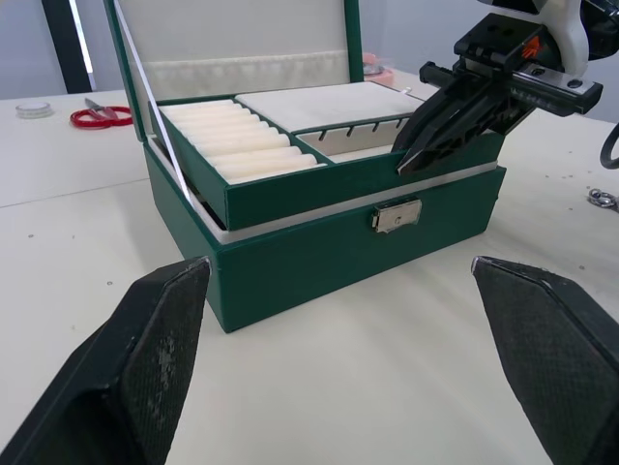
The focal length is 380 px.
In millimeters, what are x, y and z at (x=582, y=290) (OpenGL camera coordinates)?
(51, -11, -70)

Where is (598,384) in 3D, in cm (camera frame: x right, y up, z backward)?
(4.6, -2.4, -6.0)

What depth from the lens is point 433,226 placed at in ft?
0.882

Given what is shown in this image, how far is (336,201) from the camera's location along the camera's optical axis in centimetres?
21.1

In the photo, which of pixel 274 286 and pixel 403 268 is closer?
pixel 274 286

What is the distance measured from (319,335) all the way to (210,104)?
20.7cm

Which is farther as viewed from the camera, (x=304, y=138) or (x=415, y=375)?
(x=304, y=138)

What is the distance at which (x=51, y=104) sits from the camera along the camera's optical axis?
0.594 m

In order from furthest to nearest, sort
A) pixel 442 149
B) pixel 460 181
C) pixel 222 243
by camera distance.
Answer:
1. pixel 460 181
2. pixel 442 149
3. pixel 222 243

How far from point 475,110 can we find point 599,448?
0.189 m

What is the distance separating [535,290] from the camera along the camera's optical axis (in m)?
0.074

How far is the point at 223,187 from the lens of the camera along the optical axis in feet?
0.576

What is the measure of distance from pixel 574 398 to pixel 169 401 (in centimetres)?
7.2

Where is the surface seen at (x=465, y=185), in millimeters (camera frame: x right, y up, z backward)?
(109, 32, -266)

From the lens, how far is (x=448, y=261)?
0.902 feet

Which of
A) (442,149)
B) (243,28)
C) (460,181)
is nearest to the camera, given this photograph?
(442,149)

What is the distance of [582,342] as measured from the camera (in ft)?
0.202

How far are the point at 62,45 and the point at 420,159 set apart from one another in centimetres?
118.1

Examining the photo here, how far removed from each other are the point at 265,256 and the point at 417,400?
10.1cm

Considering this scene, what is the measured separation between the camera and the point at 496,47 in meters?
0.202

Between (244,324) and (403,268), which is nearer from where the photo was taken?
(244,324)

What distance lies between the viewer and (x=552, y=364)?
6.9 cm

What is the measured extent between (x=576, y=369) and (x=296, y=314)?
0.561 feet
